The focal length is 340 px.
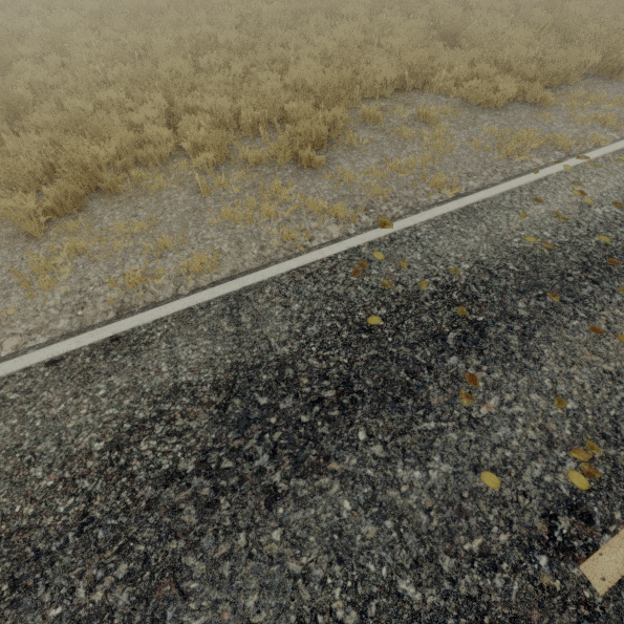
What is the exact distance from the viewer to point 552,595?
2303 mm

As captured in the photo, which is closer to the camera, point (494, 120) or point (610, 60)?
point (494, 120)

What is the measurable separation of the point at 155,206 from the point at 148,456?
12.0ft

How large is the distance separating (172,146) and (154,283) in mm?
3002

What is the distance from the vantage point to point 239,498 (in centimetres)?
259

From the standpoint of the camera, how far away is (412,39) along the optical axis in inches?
332

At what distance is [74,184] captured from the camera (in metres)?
4.65

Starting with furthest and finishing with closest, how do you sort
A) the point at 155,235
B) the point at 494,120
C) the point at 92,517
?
the point at 494,120, the point at 155,235, the point at 92,517

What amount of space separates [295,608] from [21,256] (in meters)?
4.99

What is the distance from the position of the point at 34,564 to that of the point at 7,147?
6.35 m

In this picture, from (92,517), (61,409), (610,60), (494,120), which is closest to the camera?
(92,517)

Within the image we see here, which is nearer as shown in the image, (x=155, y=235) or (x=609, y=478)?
(x=609, y=478)

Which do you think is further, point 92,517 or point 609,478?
point 609,478

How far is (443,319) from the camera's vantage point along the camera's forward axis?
3592 mm

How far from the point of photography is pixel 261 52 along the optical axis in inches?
327

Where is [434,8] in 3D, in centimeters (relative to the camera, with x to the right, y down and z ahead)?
(358, -887, 961)

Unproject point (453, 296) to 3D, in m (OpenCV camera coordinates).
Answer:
(1.59, -0.18, 3.78)

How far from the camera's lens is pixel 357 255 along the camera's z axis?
4.19 metres

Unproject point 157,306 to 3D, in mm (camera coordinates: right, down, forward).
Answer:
(-1728, -64, 3736)

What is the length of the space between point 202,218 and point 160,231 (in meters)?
0.60

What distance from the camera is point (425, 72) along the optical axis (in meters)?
7.53

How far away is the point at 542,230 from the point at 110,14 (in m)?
12.8

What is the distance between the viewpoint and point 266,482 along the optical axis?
2.66m
